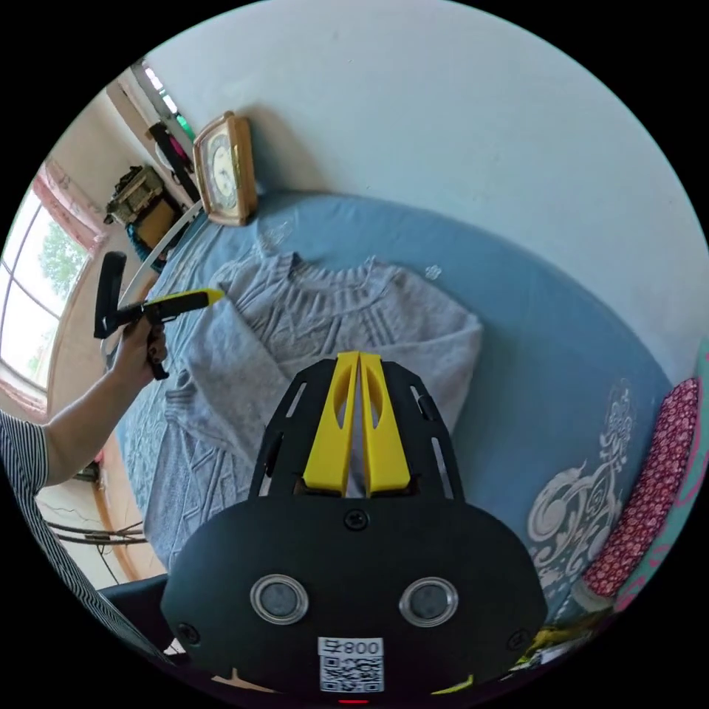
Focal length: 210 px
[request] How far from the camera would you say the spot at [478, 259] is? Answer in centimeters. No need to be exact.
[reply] 32 cm
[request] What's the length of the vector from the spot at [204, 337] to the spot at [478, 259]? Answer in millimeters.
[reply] 601 mm
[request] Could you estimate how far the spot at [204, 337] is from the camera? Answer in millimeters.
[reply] 402 mm
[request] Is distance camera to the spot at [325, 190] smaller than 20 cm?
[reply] no
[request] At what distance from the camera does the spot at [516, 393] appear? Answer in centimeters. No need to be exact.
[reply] 24 cm
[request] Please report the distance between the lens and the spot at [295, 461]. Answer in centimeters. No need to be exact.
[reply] 6 cm
